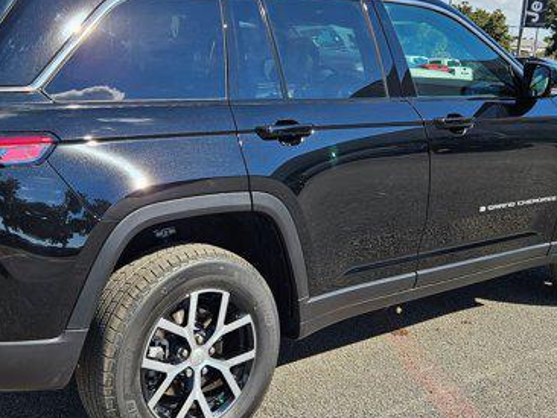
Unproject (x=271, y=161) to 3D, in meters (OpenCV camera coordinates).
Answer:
(-0.03, -0.19, 2.95)

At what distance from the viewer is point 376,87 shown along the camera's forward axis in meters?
3.47

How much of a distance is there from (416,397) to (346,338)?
760 mm

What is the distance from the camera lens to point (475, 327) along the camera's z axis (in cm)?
449

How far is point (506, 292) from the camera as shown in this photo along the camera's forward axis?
5.17 metres

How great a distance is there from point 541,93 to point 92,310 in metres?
2.67

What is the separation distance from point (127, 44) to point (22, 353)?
1.14 m

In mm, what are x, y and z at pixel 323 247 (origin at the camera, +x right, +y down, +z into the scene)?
(188, 159, 3218)

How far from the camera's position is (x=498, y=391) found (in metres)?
3.65

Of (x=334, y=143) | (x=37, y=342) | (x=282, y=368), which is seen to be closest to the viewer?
(x=37, y=342)

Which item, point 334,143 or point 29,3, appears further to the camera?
point 334,143

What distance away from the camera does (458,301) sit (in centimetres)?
495

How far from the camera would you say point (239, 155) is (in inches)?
113

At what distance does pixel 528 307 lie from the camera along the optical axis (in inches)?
191

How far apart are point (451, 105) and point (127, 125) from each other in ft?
5.85

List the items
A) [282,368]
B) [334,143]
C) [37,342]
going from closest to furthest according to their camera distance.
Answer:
1. [37,342]
2. [334,143]
3. [282,368]

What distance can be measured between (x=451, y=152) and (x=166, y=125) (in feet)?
5.11

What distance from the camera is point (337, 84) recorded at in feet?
10.9

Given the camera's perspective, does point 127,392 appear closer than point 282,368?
Yes

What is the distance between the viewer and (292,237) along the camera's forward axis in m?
3.07

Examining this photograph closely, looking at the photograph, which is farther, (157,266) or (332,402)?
(332,402)

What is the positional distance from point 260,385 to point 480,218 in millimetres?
1519

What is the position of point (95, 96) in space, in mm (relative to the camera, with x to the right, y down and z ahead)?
(-639, -392, 2594)
